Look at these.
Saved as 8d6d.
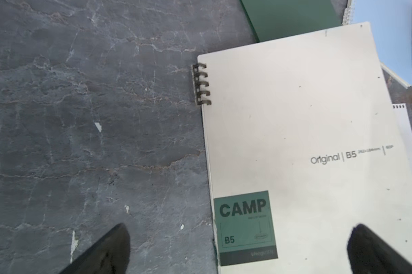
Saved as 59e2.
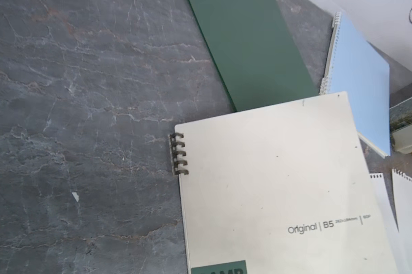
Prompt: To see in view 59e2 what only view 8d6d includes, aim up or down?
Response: down

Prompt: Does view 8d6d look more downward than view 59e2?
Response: yes

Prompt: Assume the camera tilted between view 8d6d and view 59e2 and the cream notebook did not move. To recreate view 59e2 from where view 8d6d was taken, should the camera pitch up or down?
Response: up

